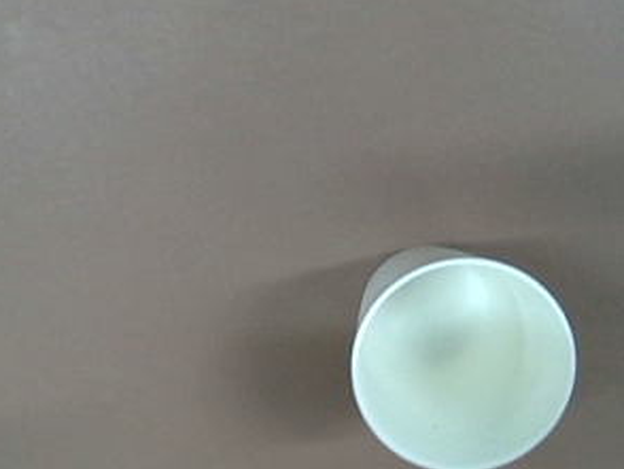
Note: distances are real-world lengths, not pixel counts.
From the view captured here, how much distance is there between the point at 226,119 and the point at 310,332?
0.101 metres

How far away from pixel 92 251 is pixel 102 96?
6.9 cm

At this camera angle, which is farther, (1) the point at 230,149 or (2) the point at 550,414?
(1) the point at 230,149

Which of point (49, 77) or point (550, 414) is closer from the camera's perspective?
point (550, 414)

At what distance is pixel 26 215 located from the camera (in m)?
0.359

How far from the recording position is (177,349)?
0.370m

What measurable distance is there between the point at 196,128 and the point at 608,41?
0.584 ft

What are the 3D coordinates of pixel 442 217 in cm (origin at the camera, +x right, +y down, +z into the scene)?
(5.6, -0.7, 36.3)

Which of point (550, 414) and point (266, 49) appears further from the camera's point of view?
point (266, 49)

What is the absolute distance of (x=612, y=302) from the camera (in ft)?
1.217

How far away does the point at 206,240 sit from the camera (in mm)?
363

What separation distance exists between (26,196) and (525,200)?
0.219 meters

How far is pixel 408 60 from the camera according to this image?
0.352m

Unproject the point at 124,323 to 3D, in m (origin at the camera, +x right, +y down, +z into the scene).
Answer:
(-0.085, 0.040, 0.368)

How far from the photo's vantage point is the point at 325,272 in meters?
0.366

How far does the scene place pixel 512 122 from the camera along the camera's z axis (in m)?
0.357

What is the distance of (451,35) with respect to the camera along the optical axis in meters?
0.351

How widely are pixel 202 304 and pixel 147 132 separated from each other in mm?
80

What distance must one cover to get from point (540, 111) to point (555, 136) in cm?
1.3

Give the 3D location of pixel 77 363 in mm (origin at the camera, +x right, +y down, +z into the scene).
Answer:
(-107, 59, 371)

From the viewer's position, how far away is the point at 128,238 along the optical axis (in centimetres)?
36.2
